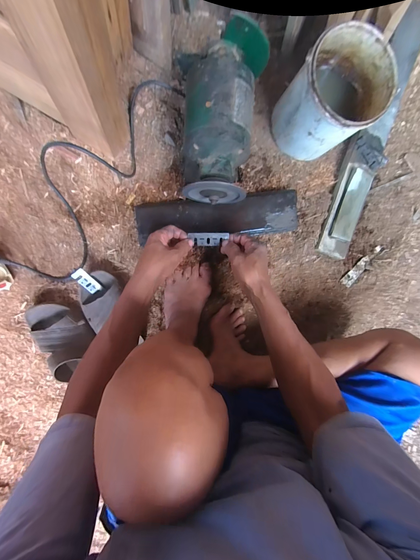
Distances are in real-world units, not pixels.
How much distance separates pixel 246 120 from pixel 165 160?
223 millimetres

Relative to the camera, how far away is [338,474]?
10.38 inches

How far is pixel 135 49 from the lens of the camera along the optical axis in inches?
22.23

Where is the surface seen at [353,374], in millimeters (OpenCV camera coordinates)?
(264, 175, 460)

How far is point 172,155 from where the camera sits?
585 mm

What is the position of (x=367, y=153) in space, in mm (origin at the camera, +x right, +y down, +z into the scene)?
(395, -315, 623)

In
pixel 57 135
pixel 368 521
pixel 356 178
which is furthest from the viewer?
pixel 356 178

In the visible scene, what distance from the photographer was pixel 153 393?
0.20m

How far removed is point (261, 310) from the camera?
1.421ft

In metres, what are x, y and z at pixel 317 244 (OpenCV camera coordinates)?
(0.275, -0.090, 0.636)

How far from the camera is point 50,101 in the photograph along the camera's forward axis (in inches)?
18.52

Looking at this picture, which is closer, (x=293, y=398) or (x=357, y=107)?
(x=293, y=398)

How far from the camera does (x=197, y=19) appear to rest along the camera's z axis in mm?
597

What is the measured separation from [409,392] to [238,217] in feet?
1.53

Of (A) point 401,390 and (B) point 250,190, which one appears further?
(B) point 250,190

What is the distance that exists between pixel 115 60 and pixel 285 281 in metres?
0.63

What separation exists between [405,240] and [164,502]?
81.0 cm

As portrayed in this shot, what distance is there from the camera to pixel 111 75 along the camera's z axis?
1.385 feet

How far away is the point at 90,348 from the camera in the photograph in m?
0.39

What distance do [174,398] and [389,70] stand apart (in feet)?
2.24

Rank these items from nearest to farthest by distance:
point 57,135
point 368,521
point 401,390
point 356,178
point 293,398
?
point 368,521
point 293,398
point 401,390
point 57,135
point 356,178

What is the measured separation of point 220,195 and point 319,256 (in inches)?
12.80

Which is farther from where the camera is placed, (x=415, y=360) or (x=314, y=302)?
(x=314, y=302)
